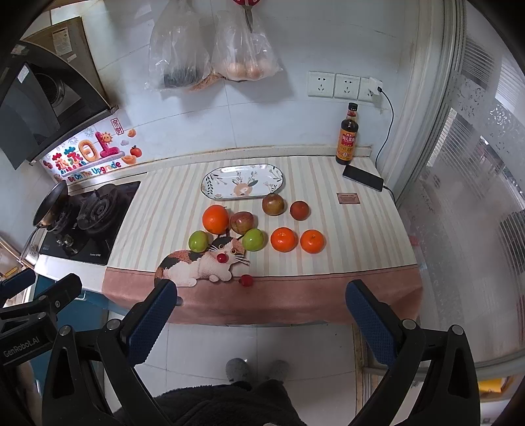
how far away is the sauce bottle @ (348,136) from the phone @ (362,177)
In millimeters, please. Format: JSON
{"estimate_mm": 159}
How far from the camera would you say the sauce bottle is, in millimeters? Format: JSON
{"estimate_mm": 610}
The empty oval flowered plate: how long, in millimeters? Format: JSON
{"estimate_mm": 286}
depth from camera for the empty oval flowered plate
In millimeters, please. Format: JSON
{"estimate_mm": 692}
